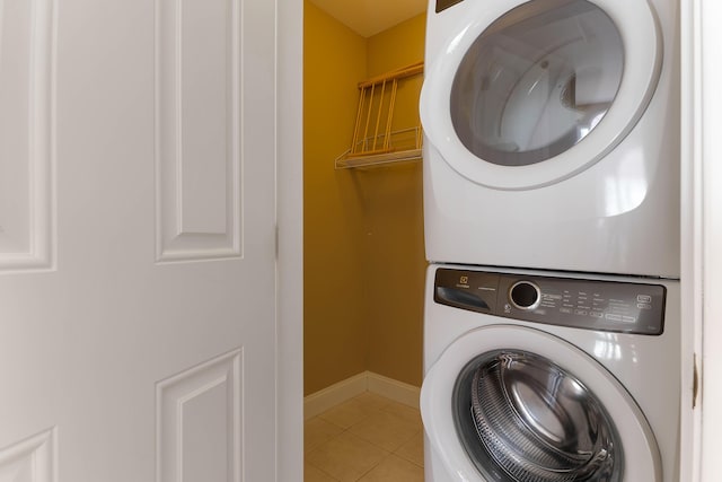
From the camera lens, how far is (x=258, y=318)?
2.50 ft

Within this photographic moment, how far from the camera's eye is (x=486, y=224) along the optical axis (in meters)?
0.81

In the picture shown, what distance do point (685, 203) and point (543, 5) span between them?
62cm

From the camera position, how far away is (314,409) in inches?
80.5

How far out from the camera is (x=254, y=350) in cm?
76

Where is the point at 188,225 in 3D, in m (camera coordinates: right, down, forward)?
(-0.31, -0.03, 0.60)

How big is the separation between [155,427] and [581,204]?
0.87 m

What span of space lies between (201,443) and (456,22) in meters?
1.11

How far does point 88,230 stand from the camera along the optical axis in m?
0.46

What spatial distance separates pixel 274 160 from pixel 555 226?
0.64 m

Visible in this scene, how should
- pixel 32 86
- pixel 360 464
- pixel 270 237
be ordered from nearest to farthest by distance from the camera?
pixel 32 86 → pixel 270 237 → pixel 360 464

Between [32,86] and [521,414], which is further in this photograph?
[521,414]

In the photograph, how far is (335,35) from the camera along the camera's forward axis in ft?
7.00

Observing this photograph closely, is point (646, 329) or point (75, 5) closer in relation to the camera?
point (75, 5)

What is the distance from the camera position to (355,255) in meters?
2.34

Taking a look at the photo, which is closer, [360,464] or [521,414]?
[521,414]

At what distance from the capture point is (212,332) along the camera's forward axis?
2.13 feet

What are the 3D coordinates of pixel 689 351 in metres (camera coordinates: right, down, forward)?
(0.38, 0.13, 0.39)

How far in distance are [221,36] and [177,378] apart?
64cm

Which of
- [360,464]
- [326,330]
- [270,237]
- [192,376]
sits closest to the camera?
[192,376]

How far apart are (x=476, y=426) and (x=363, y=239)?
1593 millimetres

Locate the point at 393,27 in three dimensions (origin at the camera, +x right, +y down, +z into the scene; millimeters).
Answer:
(209, -1383, 2203)

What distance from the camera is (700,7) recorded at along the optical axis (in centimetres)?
37
